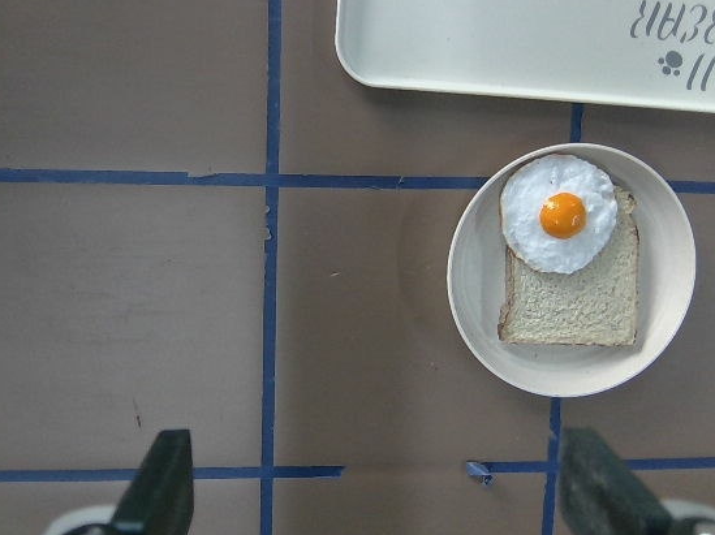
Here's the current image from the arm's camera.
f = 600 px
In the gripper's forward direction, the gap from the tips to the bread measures 12 inches.
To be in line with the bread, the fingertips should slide 8 inches to the right.
